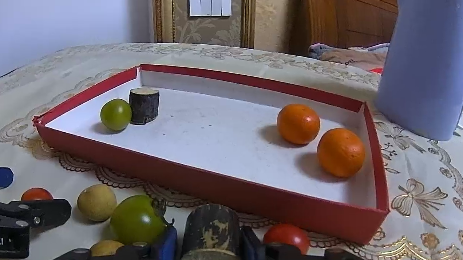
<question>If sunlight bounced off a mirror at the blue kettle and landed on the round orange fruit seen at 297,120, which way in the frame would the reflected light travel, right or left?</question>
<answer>left</answer>
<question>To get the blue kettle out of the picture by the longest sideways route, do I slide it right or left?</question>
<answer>left</answer>
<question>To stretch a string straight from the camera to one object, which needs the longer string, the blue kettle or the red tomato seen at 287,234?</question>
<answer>the blue kettle</answer>
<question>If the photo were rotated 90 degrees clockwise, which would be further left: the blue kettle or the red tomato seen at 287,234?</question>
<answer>the red tomato</answer>
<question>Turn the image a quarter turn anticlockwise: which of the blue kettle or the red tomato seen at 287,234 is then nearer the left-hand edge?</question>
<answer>the blue kettle</answer>
